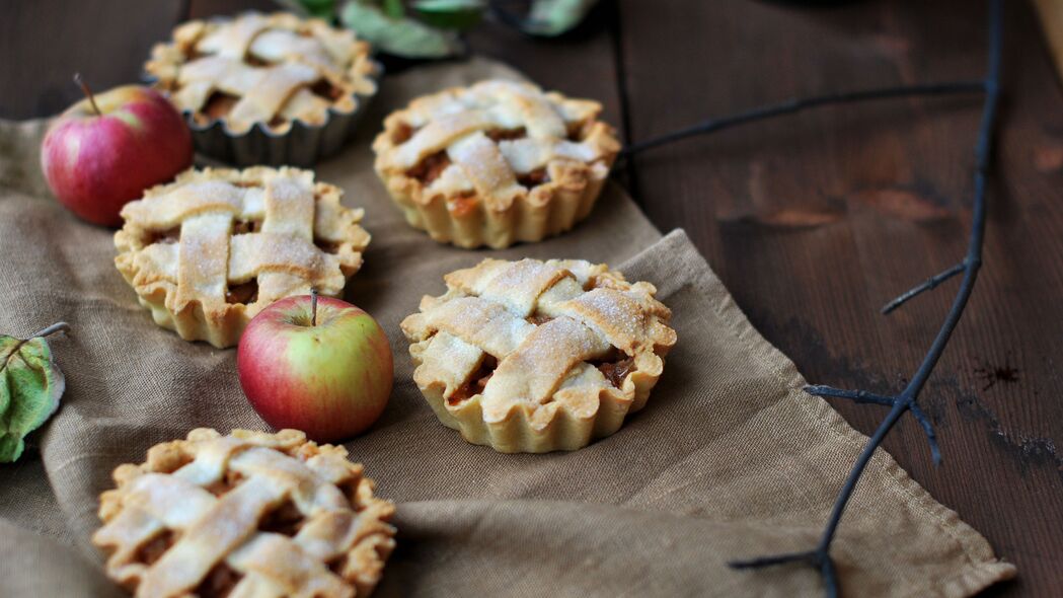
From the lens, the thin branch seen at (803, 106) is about 88 cm away.
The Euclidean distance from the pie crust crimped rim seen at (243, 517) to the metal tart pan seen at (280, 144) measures 28 cm.
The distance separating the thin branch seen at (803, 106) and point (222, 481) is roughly 40 cm.
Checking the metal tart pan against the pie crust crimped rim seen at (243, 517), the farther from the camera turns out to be the metal tart pan.
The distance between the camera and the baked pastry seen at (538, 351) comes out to 68 cm.
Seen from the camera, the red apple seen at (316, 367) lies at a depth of 67 cm.
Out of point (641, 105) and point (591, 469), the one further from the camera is point (641, 105).
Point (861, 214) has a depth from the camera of 84 cm.
